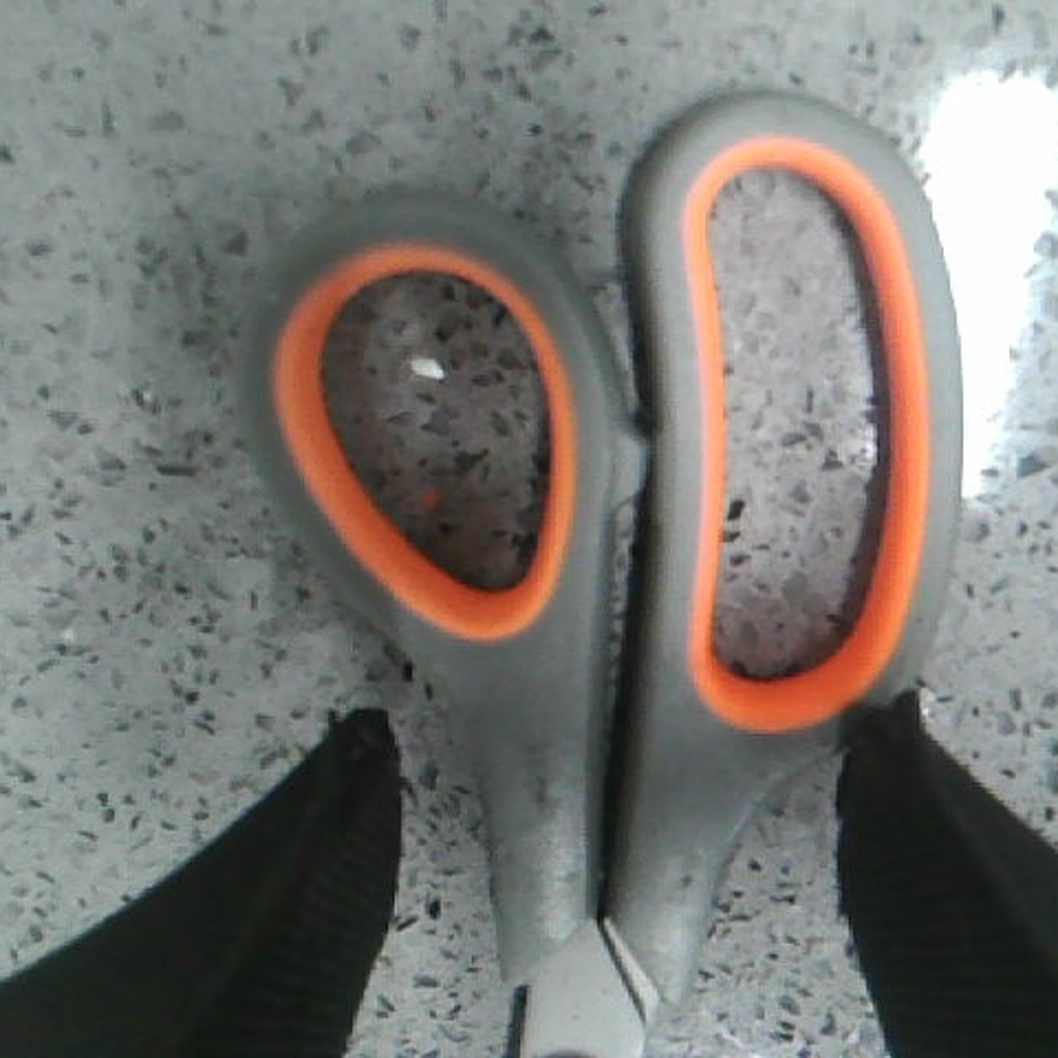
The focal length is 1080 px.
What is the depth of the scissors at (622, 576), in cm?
12.3
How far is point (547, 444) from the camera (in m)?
0.13
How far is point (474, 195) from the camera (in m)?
0.12
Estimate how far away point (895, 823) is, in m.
0.10
